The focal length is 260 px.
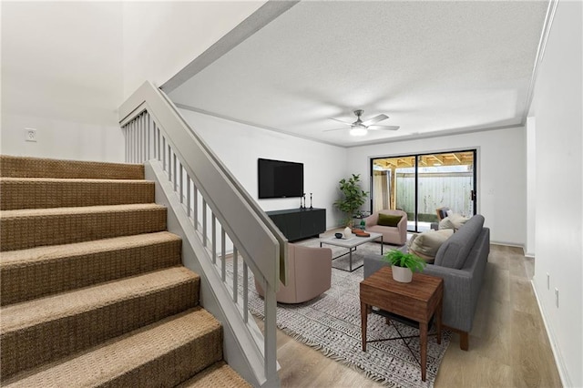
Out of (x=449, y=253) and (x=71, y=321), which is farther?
(x=449, y=253)

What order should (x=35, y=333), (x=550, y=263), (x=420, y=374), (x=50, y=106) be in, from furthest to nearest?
(x=50, y=106) > (x=550, y=263) > (x=420, y=374) > (x=35, y=333)

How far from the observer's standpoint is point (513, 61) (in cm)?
259

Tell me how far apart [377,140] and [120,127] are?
5.61 meters

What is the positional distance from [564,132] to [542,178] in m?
1.01

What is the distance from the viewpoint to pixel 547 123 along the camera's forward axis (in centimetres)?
214

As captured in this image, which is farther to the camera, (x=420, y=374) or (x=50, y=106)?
(x=50, y=106)

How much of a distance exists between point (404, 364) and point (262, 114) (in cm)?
392

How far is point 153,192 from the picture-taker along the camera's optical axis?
2076mm

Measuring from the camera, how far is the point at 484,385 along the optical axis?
1555 mm

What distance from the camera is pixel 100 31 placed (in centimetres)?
275

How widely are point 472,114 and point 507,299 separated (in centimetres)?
306

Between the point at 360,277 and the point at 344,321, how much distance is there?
115 centimetres

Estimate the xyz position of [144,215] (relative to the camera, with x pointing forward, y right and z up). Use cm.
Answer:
(179, -102, -15)

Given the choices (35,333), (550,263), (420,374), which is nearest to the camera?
(35,333)

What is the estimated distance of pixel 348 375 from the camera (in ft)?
5.44

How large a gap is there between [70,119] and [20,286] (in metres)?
2.14

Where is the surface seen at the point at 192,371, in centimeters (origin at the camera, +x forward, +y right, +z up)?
(119, -46, -82)

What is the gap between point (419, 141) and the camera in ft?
20.7

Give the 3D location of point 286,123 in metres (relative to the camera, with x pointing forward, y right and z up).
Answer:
(5.04, -0.10, 1.38)

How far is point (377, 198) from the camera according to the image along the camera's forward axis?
7262 millimetres

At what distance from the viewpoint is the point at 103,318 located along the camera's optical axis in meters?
1.17

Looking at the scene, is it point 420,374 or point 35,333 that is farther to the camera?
point 420,374
